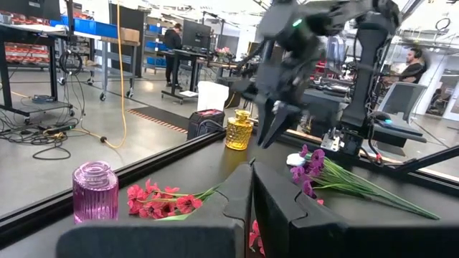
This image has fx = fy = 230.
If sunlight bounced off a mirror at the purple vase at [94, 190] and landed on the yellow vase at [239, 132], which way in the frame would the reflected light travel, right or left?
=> right
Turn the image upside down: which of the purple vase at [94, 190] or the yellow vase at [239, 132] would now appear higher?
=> the purple vase
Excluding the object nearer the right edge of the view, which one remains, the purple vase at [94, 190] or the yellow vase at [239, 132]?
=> the purple vase
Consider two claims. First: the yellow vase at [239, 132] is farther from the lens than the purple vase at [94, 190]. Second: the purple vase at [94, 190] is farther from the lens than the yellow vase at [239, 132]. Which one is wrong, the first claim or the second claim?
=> the second claim
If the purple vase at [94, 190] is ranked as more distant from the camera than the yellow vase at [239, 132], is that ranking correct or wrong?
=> wrong
